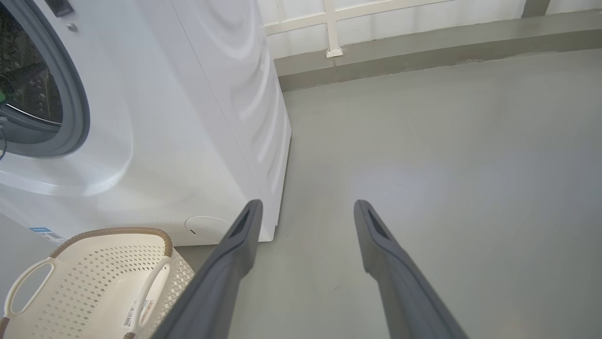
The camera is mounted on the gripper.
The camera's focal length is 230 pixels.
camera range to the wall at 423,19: 95.3 centimeters.
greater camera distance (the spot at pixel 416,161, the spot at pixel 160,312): The spot at pixel 416,161.
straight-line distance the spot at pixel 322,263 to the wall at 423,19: 107.3 centimeters.
